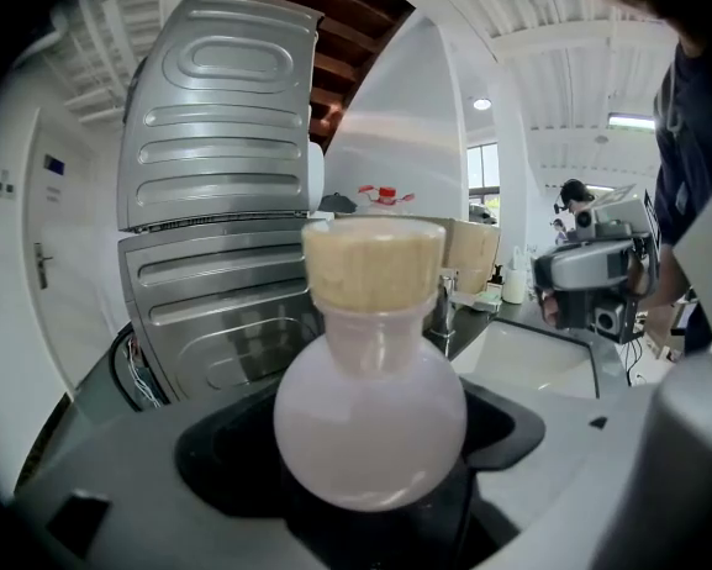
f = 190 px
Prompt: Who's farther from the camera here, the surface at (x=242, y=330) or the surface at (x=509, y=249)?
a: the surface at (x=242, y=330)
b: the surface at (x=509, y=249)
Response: b: the surface at (x=509, y=249)

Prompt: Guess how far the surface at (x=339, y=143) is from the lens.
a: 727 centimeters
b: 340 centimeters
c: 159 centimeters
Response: c: 159 centimeters

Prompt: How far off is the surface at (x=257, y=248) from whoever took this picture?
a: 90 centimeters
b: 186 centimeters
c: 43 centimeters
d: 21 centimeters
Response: c: 43 centimeters

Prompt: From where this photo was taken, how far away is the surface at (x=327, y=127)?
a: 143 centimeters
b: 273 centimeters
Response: a: 143 centimeters

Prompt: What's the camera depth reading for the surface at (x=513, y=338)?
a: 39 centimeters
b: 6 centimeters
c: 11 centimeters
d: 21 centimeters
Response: a: 39 centimeters

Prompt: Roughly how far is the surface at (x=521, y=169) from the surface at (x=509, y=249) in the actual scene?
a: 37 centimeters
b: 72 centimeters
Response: b: 72 centimeters

